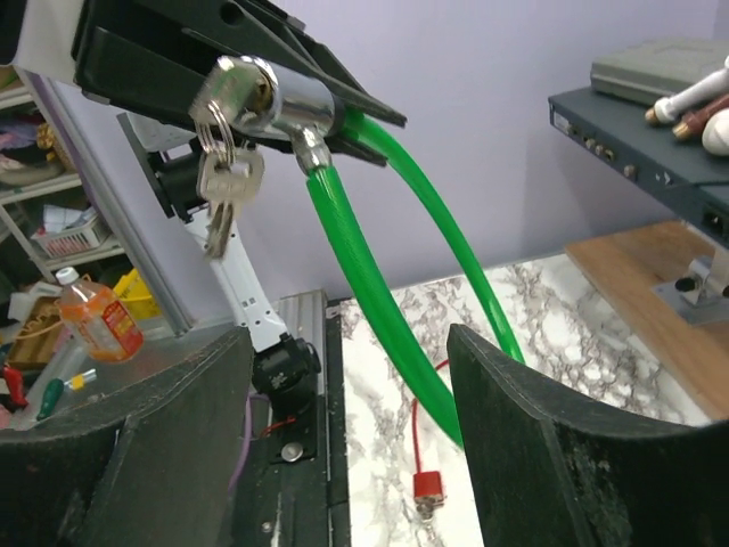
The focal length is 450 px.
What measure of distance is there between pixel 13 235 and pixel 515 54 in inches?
102.65

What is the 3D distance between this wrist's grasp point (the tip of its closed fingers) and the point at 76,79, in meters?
0.149

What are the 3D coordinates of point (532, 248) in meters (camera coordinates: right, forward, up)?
(0.340, 0.919, 0.055)

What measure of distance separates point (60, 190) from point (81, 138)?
1842 mm

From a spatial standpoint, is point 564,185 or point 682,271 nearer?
point 682,271

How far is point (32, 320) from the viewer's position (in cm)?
202.1

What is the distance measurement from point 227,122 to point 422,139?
686mm

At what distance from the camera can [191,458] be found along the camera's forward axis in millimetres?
93

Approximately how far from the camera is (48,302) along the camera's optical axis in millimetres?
2154

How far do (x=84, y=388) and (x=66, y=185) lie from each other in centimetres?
166.0

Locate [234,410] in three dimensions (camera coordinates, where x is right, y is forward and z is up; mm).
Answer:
(-37, 123, -37)

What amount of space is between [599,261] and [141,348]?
2.933 ft

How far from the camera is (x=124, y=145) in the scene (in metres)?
0.732

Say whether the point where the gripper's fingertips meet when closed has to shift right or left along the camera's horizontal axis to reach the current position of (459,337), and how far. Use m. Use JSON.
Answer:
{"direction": "right", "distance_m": 0.032}

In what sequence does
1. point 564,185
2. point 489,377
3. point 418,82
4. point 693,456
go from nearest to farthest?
1. point 693,456
2. point 489,377
3. point 418,82
4. point 564,185

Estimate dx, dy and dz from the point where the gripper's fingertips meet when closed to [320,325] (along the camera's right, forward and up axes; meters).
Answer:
(-0.082, 0.696, -0.073)

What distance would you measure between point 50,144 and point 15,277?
0.845 metres

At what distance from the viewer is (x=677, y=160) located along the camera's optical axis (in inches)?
17.39

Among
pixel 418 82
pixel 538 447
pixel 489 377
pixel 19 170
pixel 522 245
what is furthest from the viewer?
pixel 19 170

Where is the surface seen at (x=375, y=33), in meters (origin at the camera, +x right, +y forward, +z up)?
(0.012, 0.672, 0.366)

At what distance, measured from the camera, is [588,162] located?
32.25 inches

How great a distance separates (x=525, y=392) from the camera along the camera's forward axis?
0.282 ft

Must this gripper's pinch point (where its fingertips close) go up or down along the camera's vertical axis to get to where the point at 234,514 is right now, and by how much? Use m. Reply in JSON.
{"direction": "down", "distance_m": 0.285}

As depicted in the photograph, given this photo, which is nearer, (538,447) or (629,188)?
(538,447)

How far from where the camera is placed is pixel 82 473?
57 millimetres

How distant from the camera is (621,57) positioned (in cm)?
60.0

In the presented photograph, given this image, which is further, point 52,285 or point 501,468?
point 52,285
